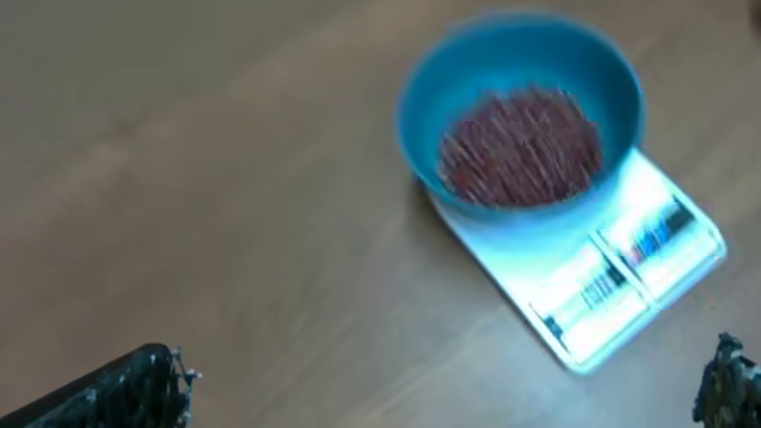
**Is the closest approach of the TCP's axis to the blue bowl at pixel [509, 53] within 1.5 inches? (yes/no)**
No.

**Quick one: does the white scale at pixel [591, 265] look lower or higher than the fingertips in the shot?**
In the shot, the white scale at pixel [591, 265] appears higher than the fingertips.

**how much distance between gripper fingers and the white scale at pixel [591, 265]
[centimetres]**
That's about 33.0 centimetres.

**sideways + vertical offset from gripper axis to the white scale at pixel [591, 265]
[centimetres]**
You'd move 10.8 centimetres to the right and 16.1 centimetres down.

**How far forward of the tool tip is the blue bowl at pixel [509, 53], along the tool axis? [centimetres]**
Approx. 36.8 centimetres.

